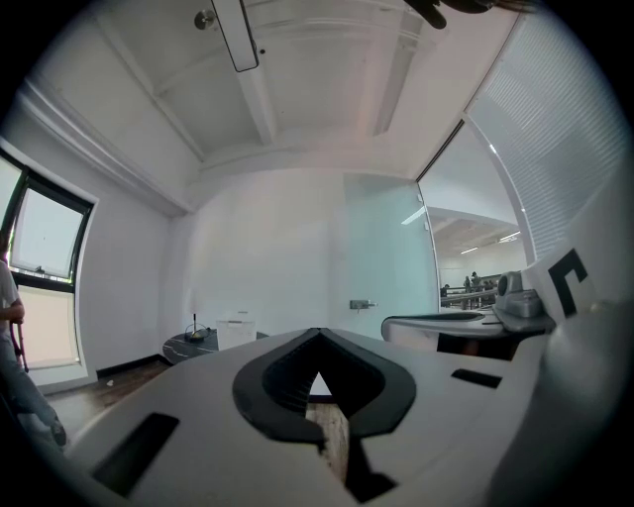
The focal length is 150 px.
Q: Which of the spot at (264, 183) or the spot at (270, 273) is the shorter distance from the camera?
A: the spot at (270, 273)
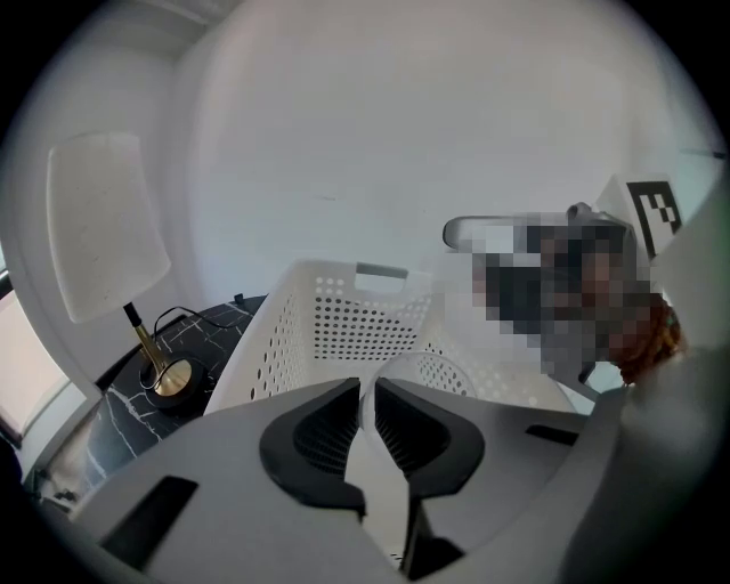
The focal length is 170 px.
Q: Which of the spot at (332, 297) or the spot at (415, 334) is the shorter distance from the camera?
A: the spot at (332, 297)
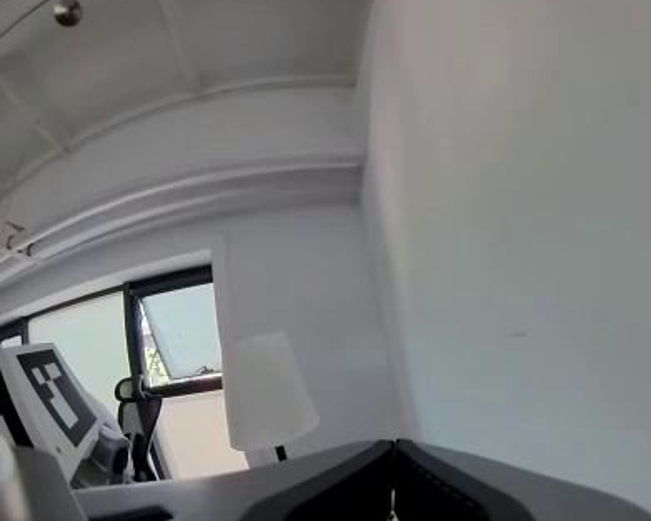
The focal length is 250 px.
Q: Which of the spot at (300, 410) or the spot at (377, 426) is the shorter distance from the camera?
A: the spot at (300, 410)
